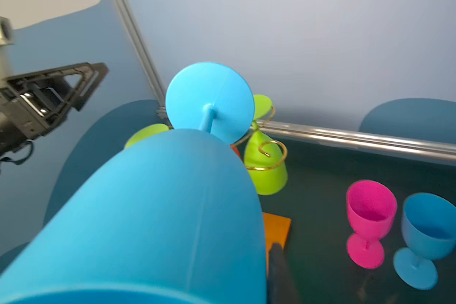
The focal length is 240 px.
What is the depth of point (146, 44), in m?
0.915
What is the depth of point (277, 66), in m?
0.737
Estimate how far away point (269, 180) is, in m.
0.456
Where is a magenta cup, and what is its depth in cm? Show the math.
Position in the image: (370, 200)
Edges: (371, 180), (371, 268)
Span in the image = 268 − 180 = 88 px
Actual span ≈ 18.4 cm
Distance = focal length × actual span ÷ span in the image = 240 × 18.4 ÷ 88 = 50.2 cm
